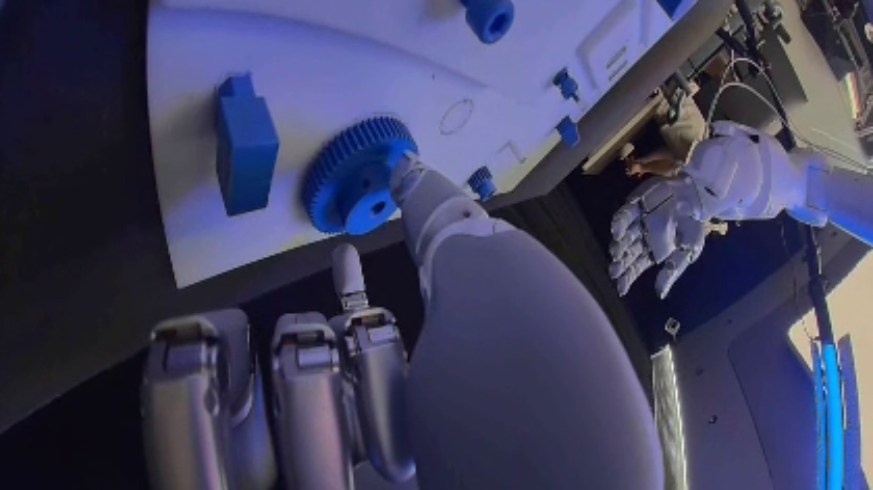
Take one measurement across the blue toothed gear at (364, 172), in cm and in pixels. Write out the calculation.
Physical size ≈ 5.5 cm
Edges: (313, 224), (406, 131)
Apparent size = √((406 − 313)² + (224 − 131)²) = 132 px
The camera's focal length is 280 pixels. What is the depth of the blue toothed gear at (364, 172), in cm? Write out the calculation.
Depth = focal length × physical size ÷ apparent size = 280 × 5.5 ÷ 132 = 11.7 cm
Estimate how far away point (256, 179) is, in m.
0.06
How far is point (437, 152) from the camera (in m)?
0.18
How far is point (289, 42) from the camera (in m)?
0.06
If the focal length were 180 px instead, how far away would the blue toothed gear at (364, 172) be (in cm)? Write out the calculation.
Depth = focal length × physical size ÷ apparent size = 180 × 5.5 ÷ 132 = 7.5 cm
